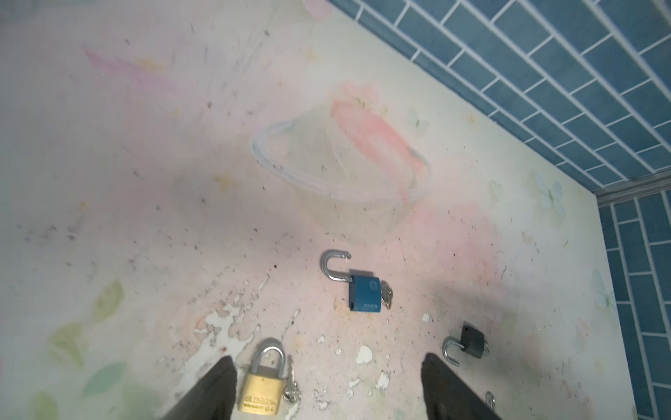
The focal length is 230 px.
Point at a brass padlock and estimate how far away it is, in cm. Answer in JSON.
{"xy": [262, 388], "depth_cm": 20.8}
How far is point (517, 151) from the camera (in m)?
0.495
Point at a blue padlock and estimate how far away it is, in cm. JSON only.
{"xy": [367, 293], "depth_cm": 26.4}
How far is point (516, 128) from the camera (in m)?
0.530
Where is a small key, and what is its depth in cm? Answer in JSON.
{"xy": [292, 392], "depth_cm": 22.5}
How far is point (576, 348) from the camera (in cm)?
42.1
